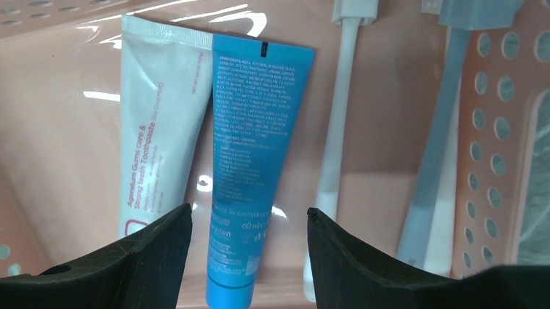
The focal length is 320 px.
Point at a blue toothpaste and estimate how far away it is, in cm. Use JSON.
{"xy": [258, 139], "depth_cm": 15.1}
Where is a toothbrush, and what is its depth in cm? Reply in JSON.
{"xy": [342, 117], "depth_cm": 15.3}
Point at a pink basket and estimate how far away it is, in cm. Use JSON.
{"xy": [484, 145], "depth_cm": 12.8}
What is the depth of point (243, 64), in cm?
14.4
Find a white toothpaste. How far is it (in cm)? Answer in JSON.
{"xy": [164, 123], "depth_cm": 15.4}
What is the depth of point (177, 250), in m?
0.124
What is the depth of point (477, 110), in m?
0.128
